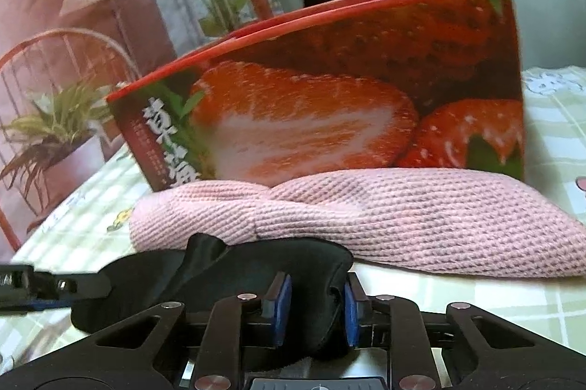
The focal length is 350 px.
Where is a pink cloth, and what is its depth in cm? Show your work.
Position in the image: (378, 218)
Endpoints: (376, 263), (382, 168)
Apparent size = sqrt((382 - 376)**2 + (263 - 168)**2) = 95 px
Actual size ~ 5.2 cm
Distance = focal length * actual size / apparent size = 350 * 5.2 / 95 = 19.2 cm
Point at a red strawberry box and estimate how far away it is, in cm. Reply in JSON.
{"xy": [342, 93], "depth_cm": 18.5}
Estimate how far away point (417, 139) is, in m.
0.188
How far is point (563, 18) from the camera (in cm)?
79.3
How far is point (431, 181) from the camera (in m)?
0.177
